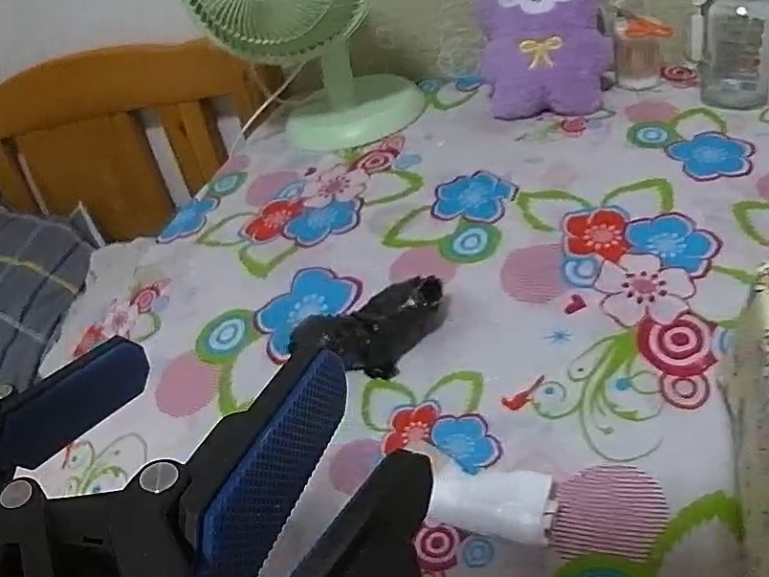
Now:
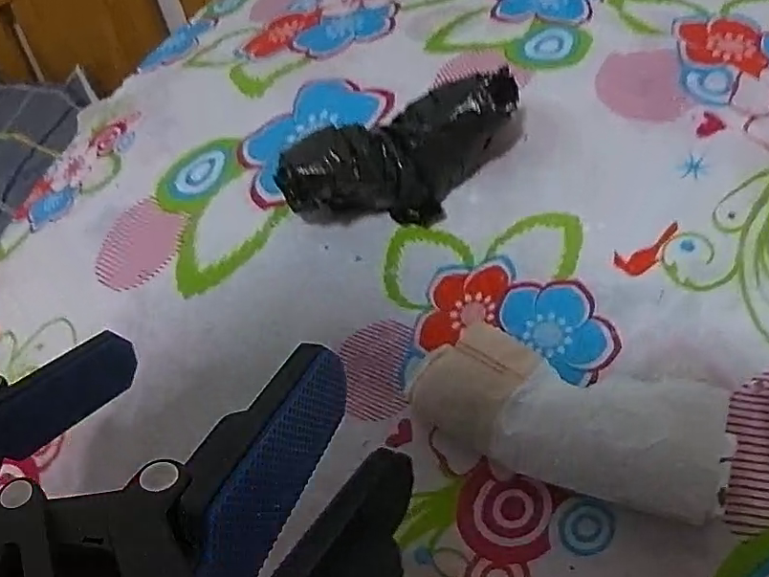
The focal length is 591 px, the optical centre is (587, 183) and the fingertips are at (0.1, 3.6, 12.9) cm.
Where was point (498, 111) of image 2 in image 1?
[428, 306]
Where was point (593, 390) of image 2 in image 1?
[482, 477]
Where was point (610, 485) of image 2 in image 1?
[489, 528]
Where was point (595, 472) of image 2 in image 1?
[481, 521]
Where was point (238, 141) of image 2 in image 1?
[252, 312]
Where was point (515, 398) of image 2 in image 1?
[437, 481]
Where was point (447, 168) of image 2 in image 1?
[397, 344]
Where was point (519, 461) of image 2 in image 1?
[441, 516]
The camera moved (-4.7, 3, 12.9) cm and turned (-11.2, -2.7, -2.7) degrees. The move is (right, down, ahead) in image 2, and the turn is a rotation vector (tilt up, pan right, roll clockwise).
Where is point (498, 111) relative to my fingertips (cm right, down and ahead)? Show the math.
Match in image 1: (428, 306)
Lens distortion: too large to triangulate
Depth by eye ≈ 23.2 cm
Right of the camera = (x - centre x) · depth / focal length = (498 - 587) · 23.2 / 591 = -3.5 cm
Down from the camera = (y - centre y) · depth / focal length = (111 - 183) · 23.2 / 591 = -2.8 cm
From the fingertips = (right, down, depth) - fingertips = (-3.5, -2.8, 23.2) - (0.1, 3.6, 12.9) = (-3.6, -6.4, 10.3) cm
If I closed now, would that point be between the fingertips? no
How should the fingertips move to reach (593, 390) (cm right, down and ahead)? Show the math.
Match in image 1: (482, 477)
Lens distortion: too large to triangulate
Depth by eye ≈ 15.4 cm
Right of the camera ≈ 0.2 cm
Down from the camera ≈ 5.6 cm
From the fingertips = (right, down, depth) - fingertips = (0.2, 5.6, 15.4) - (0.1, 3.6, 12.9) = (0.1, 2.0, 2.5) cm
If I closed now, would that point be between the fingertips? no
